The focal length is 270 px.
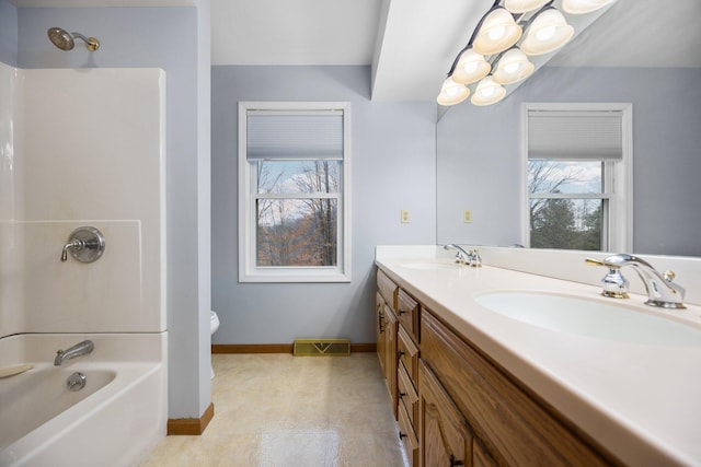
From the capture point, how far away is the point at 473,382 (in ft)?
1.72

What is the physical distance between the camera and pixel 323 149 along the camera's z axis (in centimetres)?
230

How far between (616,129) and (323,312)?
2014mm

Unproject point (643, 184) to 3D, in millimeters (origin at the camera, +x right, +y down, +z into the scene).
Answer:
(800, -135, 741)

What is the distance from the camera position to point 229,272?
2.27 metres

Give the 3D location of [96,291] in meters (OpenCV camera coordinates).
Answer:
(-1.18, 0.27, 1.27)

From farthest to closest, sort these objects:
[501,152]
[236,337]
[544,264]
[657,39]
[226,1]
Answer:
[236,337] → [226,1] → [501,152] → [544,264] → [657,39]

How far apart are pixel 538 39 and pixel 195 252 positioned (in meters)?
1.72

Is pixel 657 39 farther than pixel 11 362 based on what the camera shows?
No

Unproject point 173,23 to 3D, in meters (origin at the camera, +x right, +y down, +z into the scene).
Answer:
(-0.87, -1.04, 1.34)

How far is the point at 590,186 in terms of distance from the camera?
884 mm

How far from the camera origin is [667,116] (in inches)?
26.9

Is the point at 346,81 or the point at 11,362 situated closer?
the point at 11,362

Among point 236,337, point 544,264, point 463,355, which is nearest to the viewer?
point 463,355

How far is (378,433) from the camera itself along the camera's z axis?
132cm

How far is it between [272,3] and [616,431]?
2379mm

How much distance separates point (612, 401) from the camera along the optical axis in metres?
0.26

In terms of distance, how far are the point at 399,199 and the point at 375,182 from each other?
0.82 feet

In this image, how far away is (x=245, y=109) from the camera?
2.28 metres

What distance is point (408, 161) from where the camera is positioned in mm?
2273

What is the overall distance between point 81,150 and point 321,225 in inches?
61.0

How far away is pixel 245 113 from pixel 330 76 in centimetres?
77

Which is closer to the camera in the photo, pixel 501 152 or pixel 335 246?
pixel 501 152
